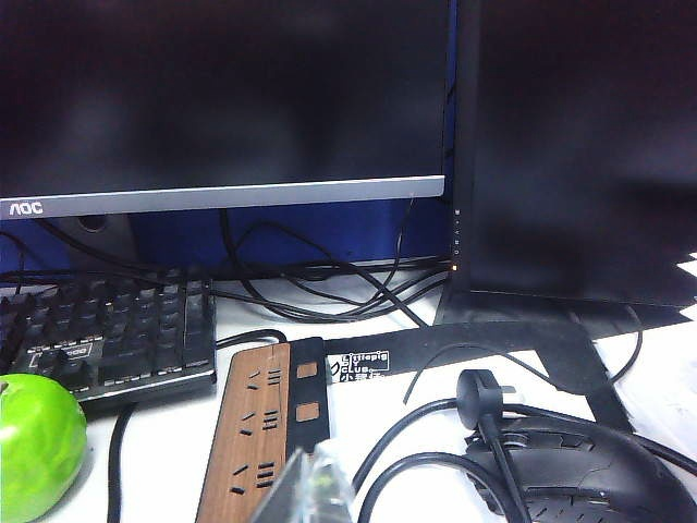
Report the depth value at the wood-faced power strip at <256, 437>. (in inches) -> Relative to the camera, the wood-faced power strip at <256, 437> sits at a depth of 11.5 inches.
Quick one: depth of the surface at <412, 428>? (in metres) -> The camera sees the surface at <412, 428> at a depth of 0.332 metres.
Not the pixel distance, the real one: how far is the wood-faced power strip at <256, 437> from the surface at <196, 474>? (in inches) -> The wood-faced power strip at <256, 437> and the surface at <196, 474> sit about 2.1 inches from each other.
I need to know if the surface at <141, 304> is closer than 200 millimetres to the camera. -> No.
